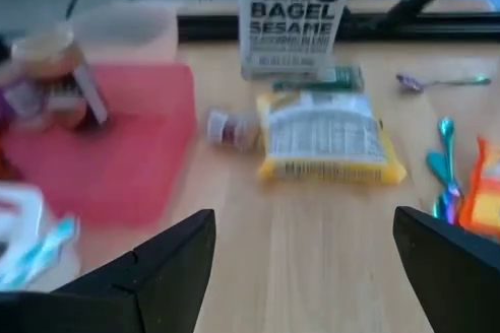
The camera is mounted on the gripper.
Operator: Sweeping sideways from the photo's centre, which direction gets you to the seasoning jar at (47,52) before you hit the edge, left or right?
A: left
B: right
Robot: A
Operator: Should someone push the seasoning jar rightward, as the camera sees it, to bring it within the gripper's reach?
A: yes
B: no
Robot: A
